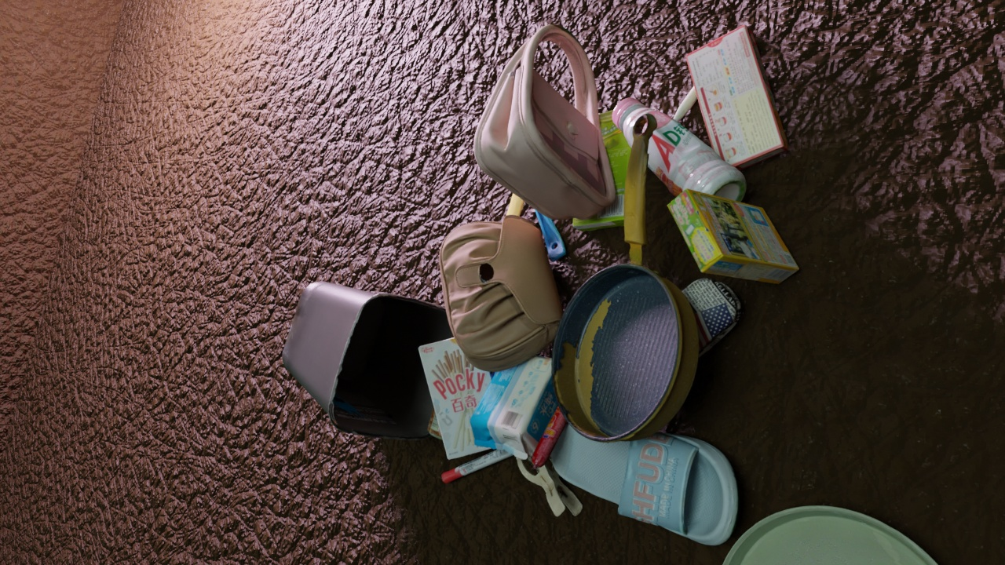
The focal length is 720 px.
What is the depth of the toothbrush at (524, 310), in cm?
99.2
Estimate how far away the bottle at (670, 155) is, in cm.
84.5
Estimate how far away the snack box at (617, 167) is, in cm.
94.9
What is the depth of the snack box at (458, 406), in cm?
96.7
